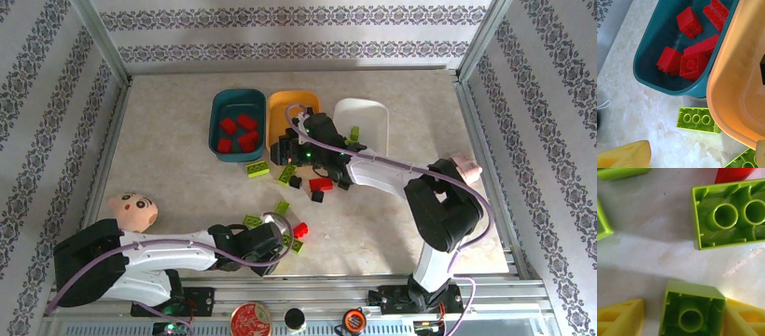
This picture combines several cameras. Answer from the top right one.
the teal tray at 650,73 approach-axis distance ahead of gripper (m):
0.18
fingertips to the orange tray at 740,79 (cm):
12
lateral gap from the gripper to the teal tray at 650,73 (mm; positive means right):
-94
